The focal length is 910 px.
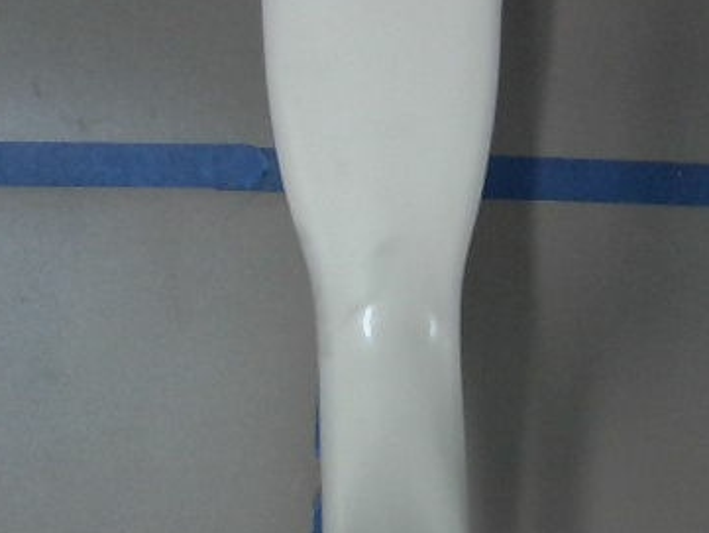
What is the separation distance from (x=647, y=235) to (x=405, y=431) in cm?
10.5

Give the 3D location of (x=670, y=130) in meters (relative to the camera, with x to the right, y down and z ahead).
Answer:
(0.073, -0.031, 0.218)

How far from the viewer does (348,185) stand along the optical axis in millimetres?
150

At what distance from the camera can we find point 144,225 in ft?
0.697

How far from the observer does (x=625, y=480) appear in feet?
0.768

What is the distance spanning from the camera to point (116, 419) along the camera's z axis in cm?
22.0

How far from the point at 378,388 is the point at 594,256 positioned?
0.315ft

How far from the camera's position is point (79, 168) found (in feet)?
0.685

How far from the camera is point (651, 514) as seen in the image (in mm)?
237

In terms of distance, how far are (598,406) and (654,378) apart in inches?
0.62

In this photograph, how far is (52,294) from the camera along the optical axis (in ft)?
0.701

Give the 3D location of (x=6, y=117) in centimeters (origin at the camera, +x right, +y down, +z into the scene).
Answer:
(-7.8, -3.3, 20.6)

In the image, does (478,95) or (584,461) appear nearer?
(478,95)

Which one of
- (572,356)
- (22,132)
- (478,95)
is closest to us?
(478,95)

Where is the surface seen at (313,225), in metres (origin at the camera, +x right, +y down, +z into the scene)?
(-0.007, -0.007, 0.151)

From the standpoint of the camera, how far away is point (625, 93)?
0.216 metres

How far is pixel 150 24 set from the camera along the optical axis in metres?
0.204

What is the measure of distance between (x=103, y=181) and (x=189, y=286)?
1.21 inches

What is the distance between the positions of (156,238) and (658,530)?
5.87 inches

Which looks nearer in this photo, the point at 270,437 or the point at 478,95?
the point at 478,95

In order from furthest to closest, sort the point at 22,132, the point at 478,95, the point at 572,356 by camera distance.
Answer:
1. the point at 572,356
2. the point at 22,132
3. the point at 478,95

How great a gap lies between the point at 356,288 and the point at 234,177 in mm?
73
